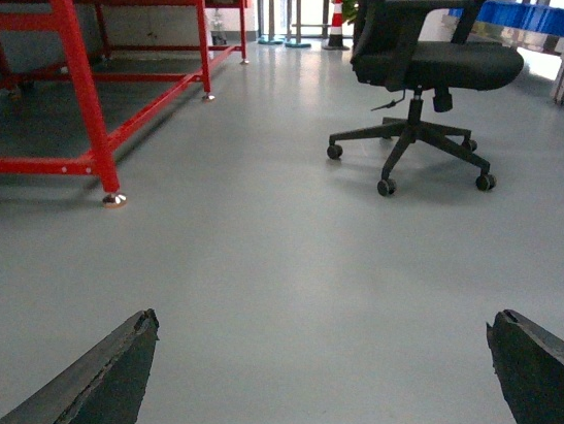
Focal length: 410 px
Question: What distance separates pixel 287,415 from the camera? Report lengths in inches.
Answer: 27.7 in

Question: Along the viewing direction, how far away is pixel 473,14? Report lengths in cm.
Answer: 162.4 cm

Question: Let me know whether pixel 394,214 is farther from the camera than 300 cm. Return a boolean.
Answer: false

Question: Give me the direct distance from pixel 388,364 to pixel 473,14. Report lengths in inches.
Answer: 57.2 in

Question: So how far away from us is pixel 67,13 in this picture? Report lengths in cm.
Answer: 108.9 cm

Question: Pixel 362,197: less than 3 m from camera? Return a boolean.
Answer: true

